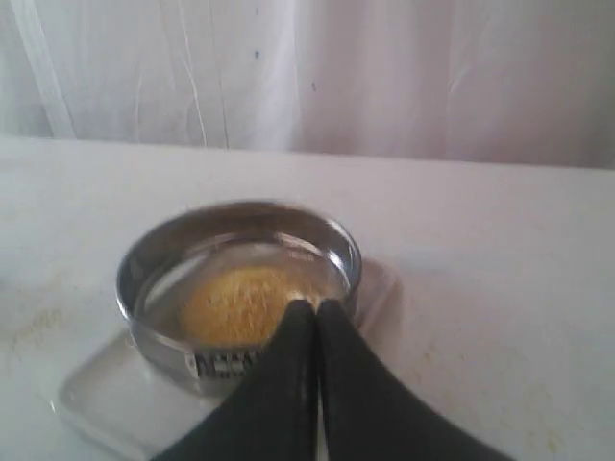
Given pixel (499, 178) and the white tray seen at (105, 402), the farther one from the lens is pixel (499, 178).
Given pixel (236, 439) and pixel (411, 149), the farther one from the lens is pixel (411, 149).
Given pixel (532, 175) and pixel (155, 136), the farther one from the lens is pixel (155, 136).
Pixel (521, 127) is at a depth of 71.5 cm.
The real-world distance between the white tray seen at (105, 402) and pixel (155, 136) is approximately 69.0 cm.
